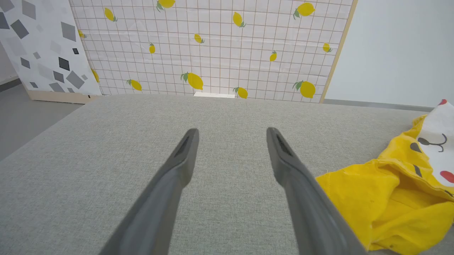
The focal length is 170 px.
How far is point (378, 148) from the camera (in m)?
0.266
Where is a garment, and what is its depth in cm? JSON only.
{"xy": [383, 198], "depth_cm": 15.9}
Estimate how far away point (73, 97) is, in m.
1.033
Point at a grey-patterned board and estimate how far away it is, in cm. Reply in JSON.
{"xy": [39, 46], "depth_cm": 86.5}
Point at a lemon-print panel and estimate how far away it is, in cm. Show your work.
Pixel: (212, 46)
Opposite edges: (85, 51), (340, 51)
Apparent span = 340 − 85 = 255 px
True span ≈ 125.4 cm
Depth = focal length × true span / apparent span = 170 × 125.4 / 255 = 83.6 cm
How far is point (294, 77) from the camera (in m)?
0.859
